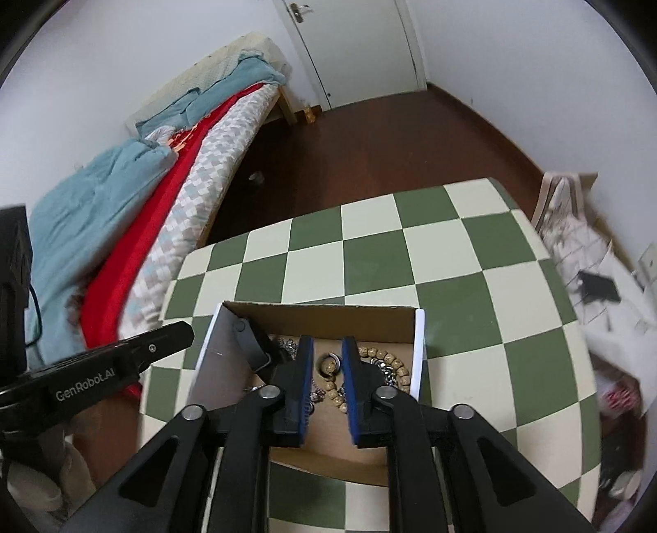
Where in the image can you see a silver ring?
[328, 364]

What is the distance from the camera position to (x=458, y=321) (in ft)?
0.69

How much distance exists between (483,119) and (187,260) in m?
1.50

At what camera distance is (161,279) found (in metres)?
0.42

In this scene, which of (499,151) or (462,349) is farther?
(499,151)

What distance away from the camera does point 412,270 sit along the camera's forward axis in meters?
0.26

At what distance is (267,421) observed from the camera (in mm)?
65

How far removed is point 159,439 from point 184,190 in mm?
686

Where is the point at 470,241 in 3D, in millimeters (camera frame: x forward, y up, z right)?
(248, 41, 159)

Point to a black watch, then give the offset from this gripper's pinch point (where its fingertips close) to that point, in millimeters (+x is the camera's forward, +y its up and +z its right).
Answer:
[250,342], offset (79, -19, -67)

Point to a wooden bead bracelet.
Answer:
[386, 361]

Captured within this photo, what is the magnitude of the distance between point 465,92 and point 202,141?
4.789 feet

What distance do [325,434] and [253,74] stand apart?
1873 millimetres

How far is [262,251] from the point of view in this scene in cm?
34.5

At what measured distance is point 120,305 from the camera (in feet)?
1.15

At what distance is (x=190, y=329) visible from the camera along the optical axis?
154mm

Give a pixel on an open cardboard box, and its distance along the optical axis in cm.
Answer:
(328, 313), 19.1 cm

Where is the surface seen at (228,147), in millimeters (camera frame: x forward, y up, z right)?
(736, 448, -339)

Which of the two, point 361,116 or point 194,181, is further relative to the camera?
point 361,116

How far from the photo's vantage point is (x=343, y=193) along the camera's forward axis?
1048 mm
